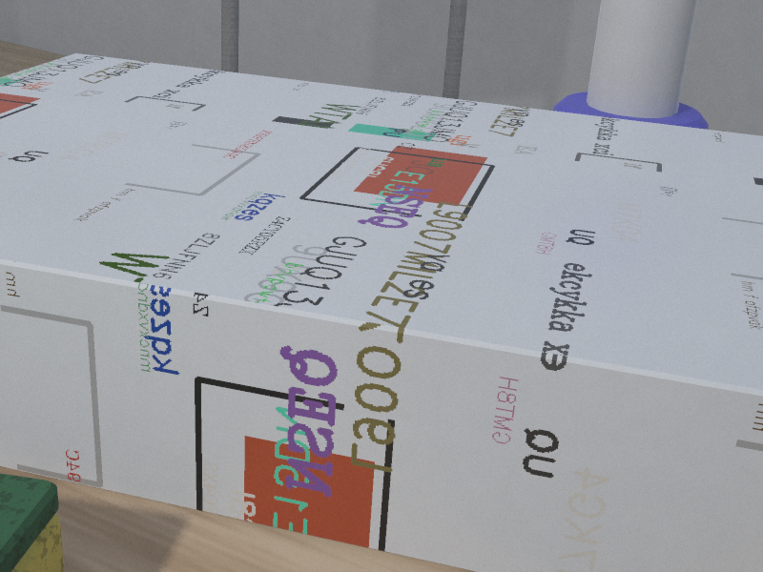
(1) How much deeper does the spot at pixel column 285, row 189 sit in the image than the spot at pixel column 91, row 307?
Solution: 2.1 inches.
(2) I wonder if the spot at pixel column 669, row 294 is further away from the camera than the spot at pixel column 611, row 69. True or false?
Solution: False.
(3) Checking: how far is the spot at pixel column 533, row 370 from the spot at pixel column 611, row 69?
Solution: 10.9 inches.
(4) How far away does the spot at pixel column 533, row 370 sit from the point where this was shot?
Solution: 7.2 inches.
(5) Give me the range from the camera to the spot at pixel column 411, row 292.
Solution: 7.9 inches.
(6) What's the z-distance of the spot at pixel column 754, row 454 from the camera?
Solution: 7.0 inches.
